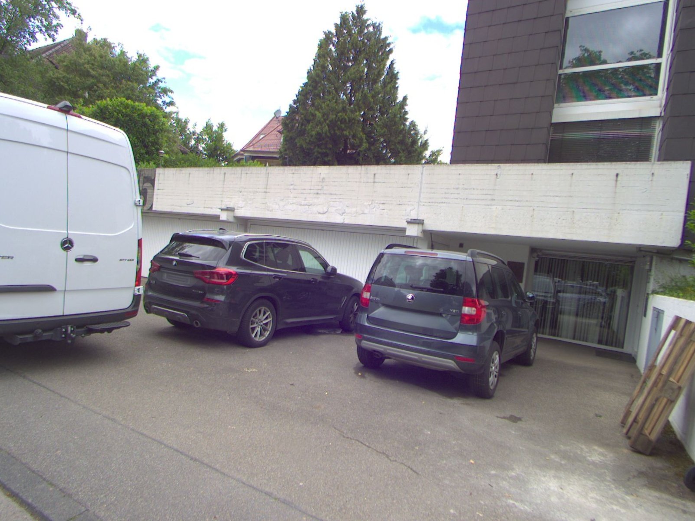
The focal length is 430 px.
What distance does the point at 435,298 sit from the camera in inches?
193

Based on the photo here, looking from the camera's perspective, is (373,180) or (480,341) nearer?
(480,341)

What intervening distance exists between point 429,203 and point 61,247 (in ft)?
22.2

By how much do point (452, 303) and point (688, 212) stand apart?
16.8ft

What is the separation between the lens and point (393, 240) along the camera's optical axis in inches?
396

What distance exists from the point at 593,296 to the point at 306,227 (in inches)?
279

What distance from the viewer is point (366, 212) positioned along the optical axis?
32.0 ft

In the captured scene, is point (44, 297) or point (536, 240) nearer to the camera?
point (44, 297)

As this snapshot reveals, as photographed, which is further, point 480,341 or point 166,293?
point 166,293

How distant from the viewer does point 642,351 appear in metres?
8.00

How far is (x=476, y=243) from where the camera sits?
10781mm

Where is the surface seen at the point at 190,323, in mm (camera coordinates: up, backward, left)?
(-815, -5639, 2113)

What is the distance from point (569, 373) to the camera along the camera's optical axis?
7064mm

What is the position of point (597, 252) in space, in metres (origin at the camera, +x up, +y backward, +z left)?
(0.16, -9.82, -5.56)

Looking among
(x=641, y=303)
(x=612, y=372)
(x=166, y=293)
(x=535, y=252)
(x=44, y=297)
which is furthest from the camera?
(x=535, y=252)

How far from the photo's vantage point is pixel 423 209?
9.11m

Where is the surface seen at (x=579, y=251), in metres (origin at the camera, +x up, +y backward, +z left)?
(0.20, -9.99, -5.26)

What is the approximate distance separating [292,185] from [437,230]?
153 inches

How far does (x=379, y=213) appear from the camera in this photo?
959 centimetres

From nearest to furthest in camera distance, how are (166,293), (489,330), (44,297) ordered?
(44,297) → (489,330) → (166,293)

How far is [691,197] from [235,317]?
24.7 ft

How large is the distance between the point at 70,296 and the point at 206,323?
164 centimetres

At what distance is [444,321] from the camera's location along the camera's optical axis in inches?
191
